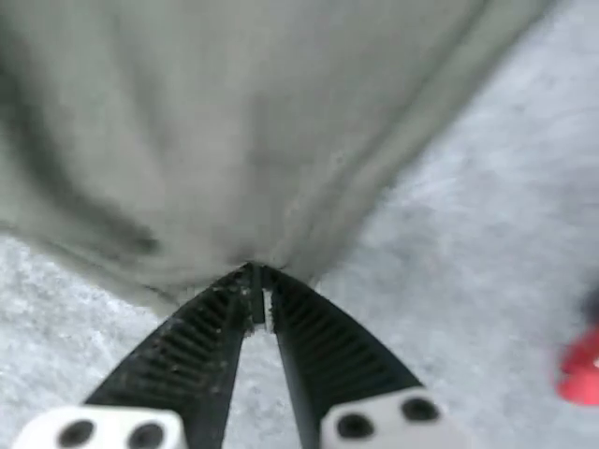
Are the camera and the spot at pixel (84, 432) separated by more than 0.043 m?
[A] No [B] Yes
[B]
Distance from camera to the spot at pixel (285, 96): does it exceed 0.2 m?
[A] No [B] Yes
[A]
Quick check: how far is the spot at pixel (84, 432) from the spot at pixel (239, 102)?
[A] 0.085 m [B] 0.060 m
[A]
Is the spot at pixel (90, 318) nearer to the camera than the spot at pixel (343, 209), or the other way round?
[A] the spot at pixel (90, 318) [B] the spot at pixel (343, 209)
[B]
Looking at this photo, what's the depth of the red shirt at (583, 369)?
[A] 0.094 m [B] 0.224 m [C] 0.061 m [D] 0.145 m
[D]
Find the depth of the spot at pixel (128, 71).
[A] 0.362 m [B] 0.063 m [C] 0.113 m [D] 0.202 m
[C]
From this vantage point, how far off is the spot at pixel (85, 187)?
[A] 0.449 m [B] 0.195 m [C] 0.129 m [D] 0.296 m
[C]
